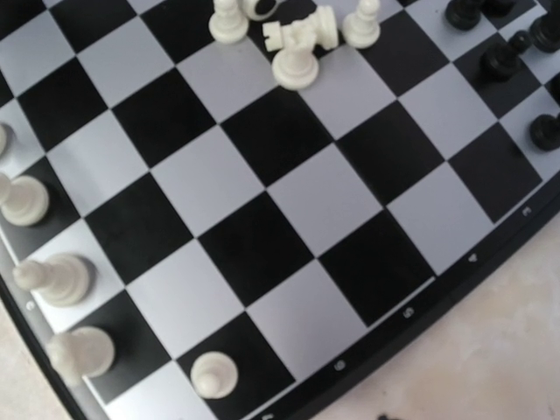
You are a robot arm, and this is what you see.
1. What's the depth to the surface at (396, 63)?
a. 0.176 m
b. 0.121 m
a
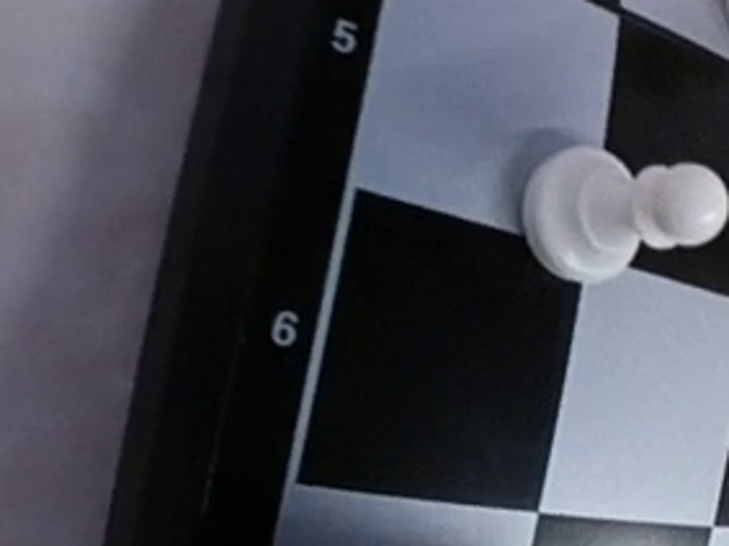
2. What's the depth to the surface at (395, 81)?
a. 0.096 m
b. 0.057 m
a
